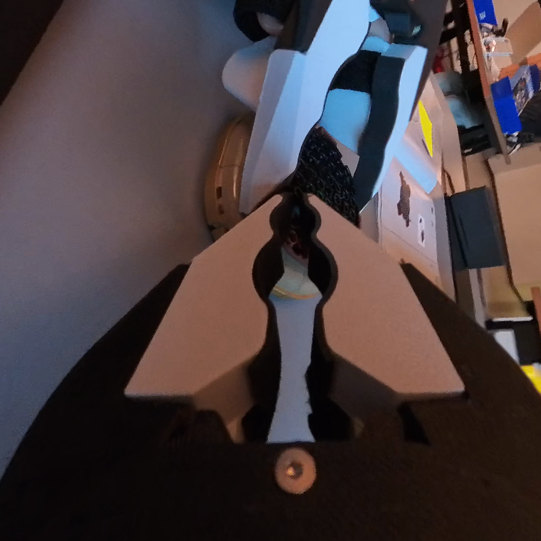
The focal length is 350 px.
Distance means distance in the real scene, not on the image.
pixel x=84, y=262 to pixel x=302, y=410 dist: 13 centimeters
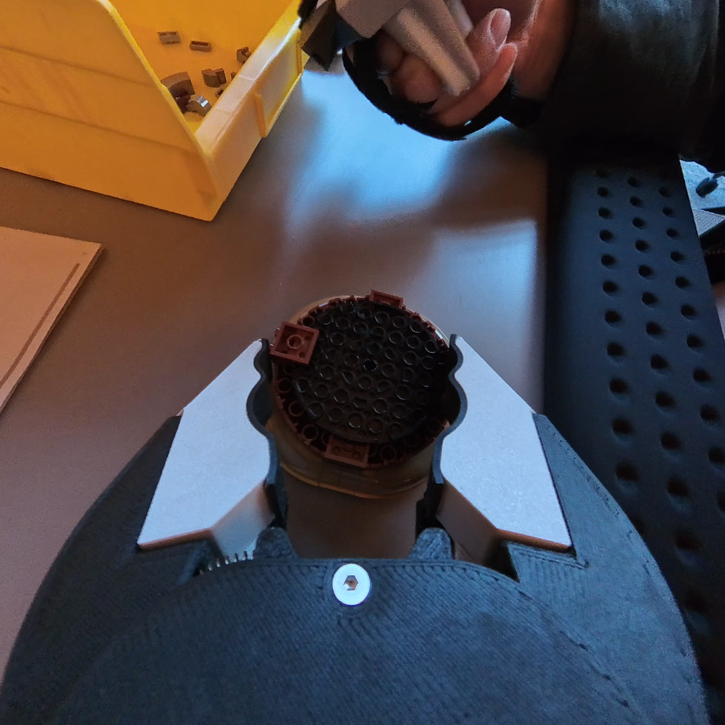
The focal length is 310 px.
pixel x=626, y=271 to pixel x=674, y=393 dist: 8 centimeters
